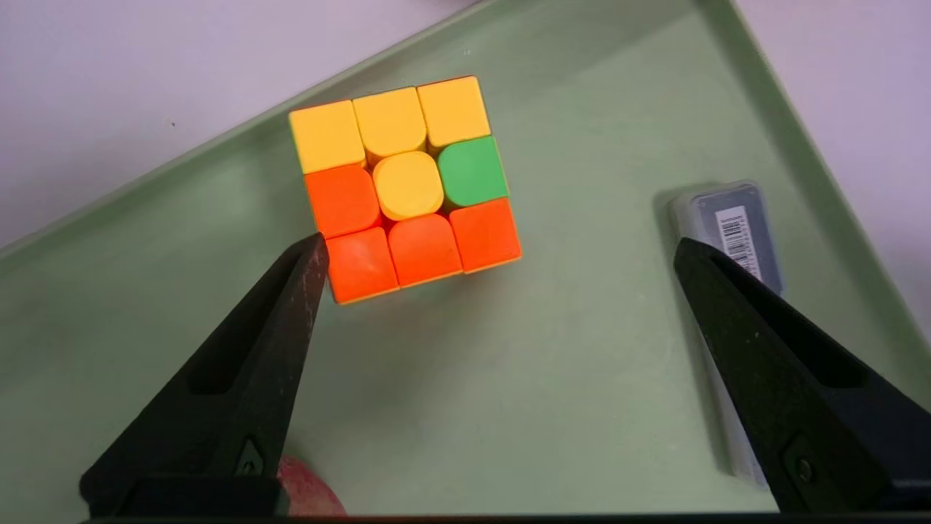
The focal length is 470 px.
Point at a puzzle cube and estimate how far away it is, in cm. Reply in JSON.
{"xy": [406, 188], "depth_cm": 13.3}
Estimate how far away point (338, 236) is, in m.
0.130
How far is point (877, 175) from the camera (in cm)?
21.8
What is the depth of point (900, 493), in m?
0.062
